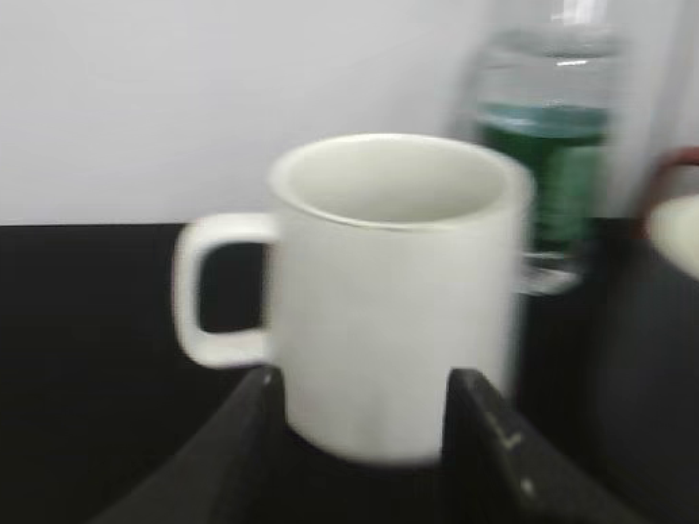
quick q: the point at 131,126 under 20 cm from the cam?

no

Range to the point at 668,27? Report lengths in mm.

~409 mm

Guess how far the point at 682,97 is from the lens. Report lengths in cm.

~43.1 cm

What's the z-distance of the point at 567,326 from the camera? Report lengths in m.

~0.367 m

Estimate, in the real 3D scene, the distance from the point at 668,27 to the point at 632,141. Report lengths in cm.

~7.3 cm

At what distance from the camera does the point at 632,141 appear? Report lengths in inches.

~17.4 in

